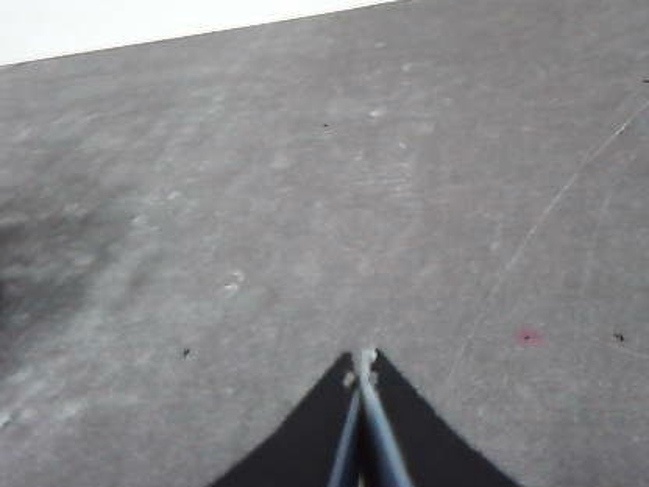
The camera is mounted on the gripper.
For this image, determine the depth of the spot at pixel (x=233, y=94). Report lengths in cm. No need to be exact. 61 cm
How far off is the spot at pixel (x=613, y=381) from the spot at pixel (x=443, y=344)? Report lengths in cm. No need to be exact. 7 cm
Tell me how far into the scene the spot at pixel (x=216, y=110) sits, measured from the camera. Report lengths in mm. 592 mm
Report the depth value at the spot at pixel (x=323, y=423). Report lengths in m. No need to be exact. 0.10 m
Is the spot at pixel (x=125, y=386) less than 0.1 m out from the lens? nope
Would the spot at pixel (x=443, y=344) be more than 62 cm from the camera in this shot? nope
